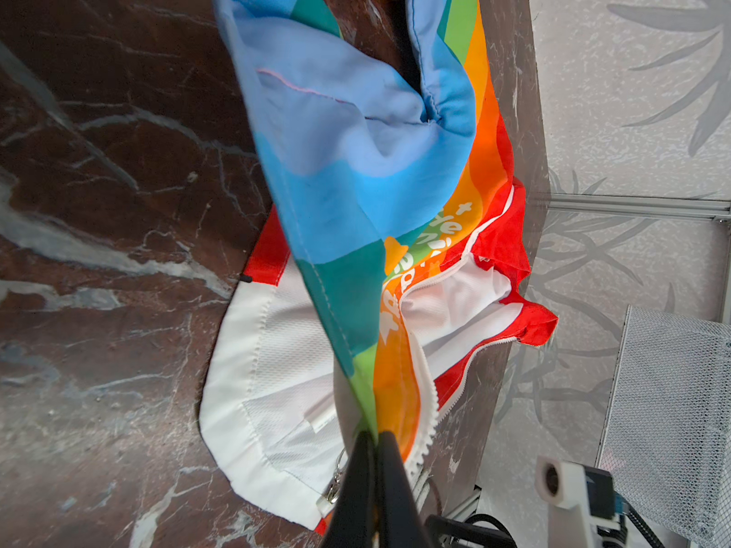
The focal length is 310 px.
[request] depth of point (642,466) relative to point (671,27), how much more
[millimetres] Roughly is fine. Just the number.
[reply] 173
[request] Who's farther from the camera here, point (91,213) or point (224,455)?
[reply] point (224,455)
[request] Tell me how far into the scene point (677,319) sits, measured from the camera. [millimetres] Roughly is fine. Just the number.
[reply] 598
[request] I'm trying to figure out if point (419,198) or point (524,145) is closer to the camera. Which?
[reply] point (419,198)
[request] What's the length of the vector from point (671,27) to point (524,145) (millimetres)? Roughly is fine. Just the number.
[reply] 219
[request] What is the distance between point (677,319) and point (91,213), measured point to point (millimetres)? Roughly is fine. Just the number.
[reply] 883
